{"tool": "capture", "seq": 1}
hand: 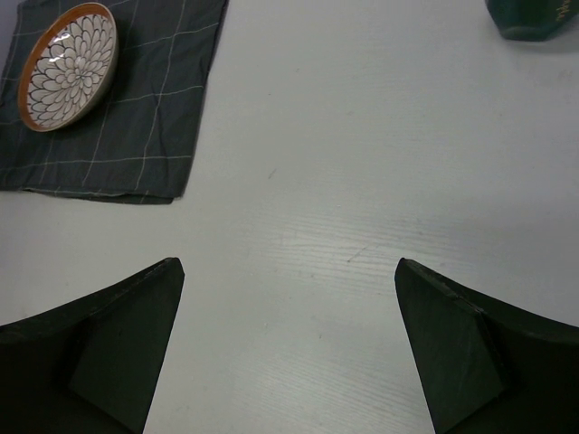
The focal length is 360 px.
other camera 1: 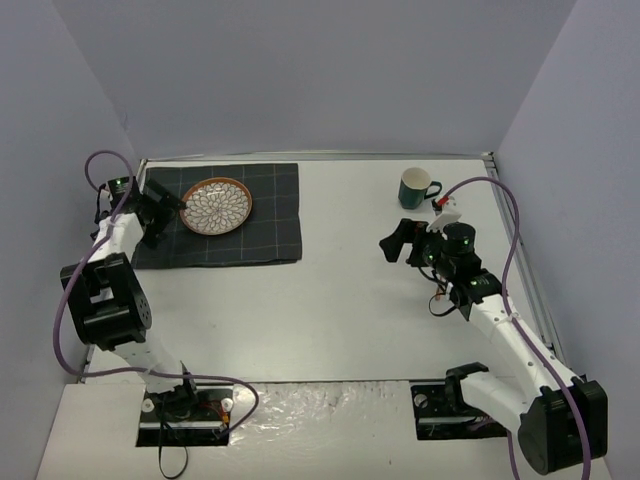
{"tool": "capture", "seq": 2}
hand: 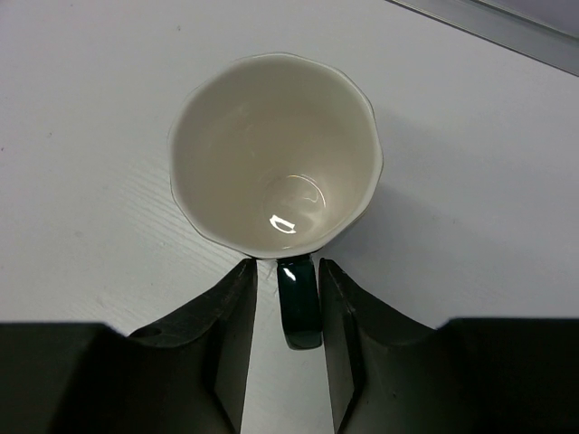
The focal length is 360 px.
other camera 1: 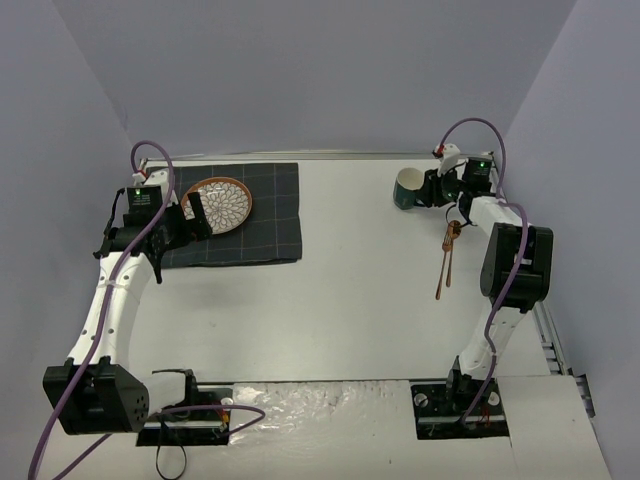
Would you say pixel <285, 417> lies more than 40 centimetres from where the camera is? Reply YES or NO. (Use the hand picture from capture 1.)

NO

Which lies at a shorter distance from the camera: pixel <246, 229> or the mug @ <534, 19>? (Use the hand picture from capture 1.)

the mug @ <534, 19>

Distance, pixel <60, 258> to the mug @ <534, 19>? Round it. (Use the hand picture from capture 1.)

56 centimetres

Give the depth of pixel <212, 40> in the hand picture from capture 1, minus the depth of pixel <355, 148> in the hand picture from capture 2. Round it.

29 centimetres

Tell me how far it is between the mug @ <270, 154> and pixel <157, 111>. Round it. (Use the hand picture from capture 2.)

14 centimetres

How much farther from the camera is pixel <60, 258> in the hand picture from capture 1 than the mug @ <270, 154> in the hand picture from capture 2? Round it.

30 centimetres

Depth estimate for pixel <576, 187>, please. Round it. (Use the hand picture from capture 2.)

23 centimetres

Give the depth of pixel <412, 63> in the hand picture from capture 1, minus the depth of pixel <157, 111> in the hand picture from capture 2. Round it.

6 centimetres

